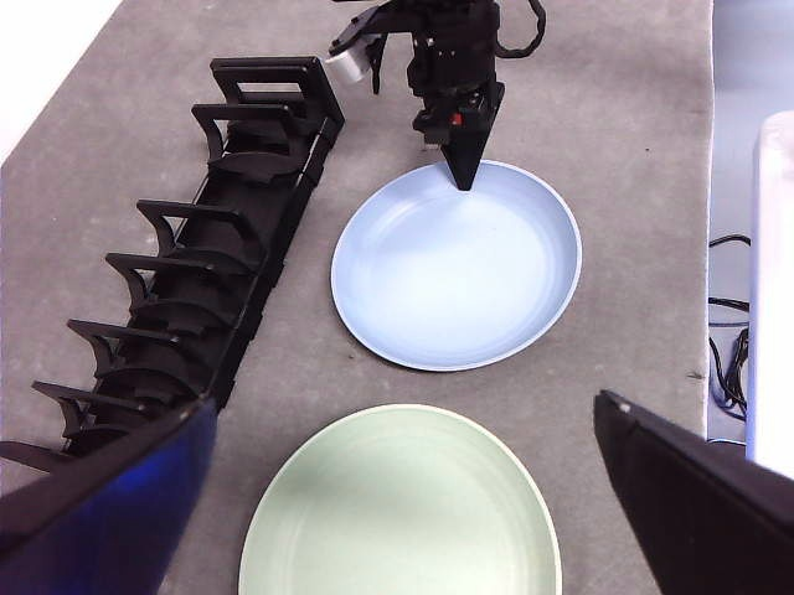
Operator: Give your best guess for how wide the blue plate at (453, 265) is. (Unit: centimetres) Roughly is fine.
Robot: 20 centimetres.
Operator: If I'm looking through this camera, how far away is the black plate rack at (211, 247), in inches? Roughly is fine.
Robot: 20 inches.
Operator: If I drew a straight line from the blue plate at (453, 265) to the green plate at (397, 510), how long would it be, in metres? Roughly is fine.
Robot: 0.20 metres.
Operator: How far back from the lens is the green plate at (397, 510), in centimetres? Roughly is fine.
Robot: 38 centimetres.
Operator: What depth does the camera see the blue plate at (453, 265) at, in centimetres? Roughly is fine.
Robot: 47 centimetres.
